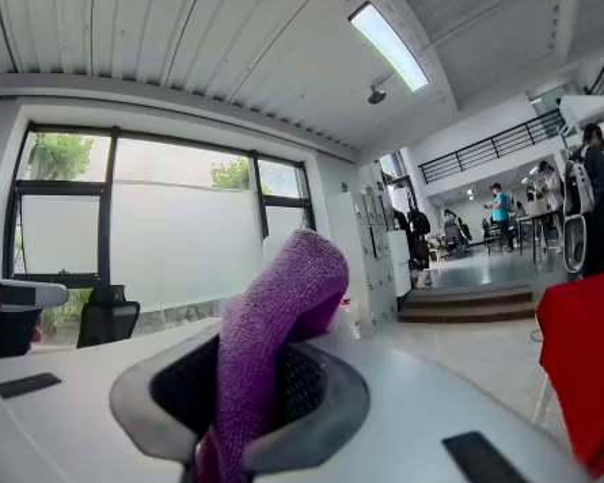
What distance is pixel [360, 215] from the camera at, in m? 2.713 m.
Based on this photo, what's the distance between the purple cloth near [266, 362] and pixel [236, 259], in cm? 228.5 cm.
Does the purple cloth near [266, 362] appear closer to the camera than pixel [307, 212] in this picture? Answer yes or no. Yes.
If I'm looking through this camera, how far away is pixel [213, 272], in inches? 79.6 in.
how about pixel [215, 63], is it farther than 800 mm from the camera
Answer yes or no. Yes.
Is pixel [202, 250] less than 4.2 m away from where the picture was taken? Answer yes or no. Yes.
